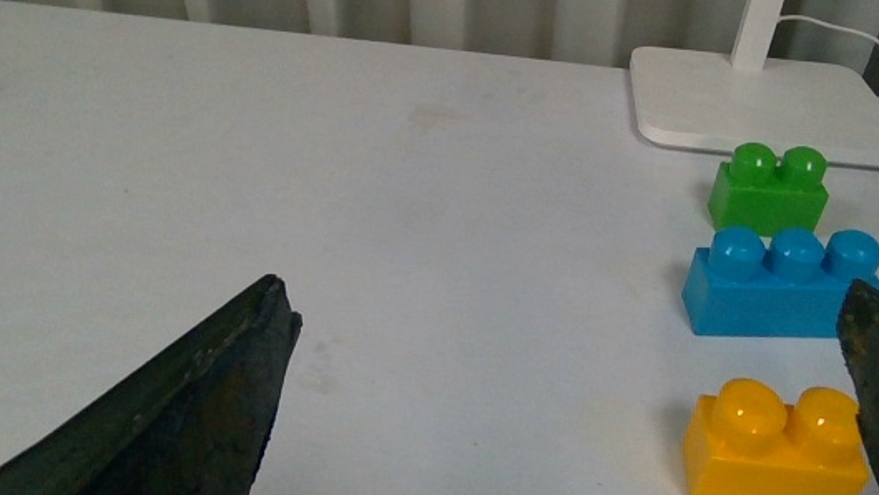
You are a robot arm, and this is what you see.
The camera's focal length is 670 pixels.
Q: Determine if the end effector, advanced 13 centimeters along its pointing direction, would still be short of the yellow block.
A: No.
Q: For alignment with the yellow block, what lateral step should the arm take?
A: About 9.4 centimeters to the right.
